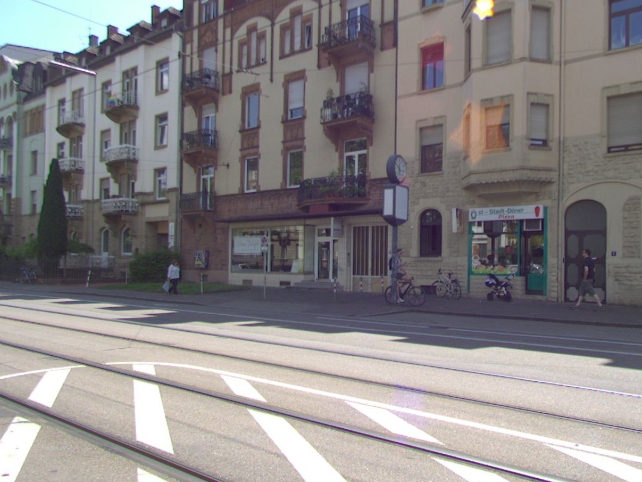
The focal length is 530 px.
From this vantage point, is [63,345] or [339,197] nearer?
[63,345]

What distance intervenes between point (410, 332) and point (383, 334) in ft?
3.11

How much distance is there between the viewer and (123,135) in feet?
130

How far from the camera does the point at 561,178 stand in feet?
59.7

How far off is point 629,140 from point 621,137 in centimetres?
31

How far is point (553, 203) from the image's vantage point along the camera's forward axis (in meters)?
18.4

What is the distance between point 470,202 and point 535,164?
3.10m

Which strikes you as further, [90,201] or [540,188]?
[90,201]

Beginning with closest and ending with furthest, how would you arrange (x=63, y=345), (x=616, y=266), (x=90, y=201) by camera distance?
1. (x=63, y=345)
2. (x=616, y=266)
3. (x=90, y=201)

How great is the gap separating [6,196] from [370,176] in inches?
1674

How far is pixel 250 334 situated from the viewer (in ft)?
37.7

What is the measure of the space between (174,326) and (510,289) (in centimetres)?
1229

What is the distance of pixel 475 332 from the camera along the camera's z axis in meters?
13.4

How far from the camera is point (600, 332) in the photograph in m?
12.7

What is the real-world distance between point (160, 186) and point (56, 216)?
21.1 ft

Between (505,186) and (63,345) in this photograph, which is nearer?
(63,345)

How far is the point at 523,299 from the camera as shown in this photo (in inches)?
746

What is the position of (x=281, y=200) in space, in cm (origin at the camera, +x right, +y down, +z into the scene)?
(-198, -205, 2824)

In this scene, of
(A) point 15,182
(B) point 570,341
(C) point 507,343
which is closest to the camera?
(C) point 507,343

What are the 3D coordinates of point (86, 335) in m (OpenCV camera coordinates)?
(-4.70, 1.86, 11.34)

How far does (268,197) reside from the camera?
2892cm

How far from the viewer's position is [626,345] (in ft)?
35.2

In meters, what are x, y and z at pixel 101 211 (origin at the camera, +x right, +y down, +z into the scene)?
(-15.99, -2.13, 41.37)
